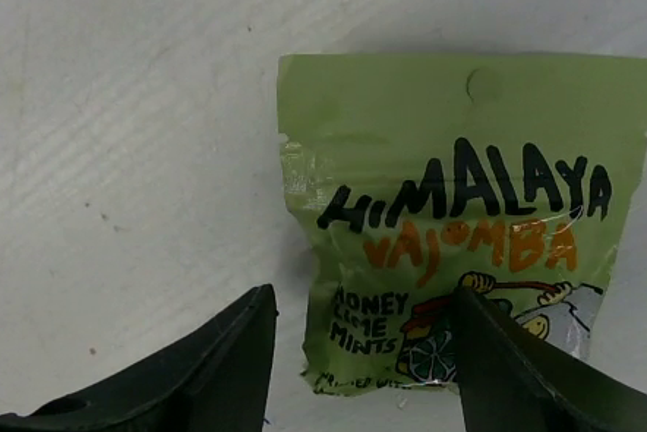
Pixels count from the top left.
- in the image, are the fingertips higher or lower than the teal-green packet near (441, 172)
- lower
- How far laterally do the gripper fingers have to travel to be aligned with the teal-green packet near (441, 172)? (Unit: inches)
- 0.7in to the right
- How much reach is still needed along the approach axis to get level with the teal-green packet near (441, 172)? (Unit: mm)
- 5mm
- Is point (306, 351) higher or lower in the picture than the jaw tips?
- lower
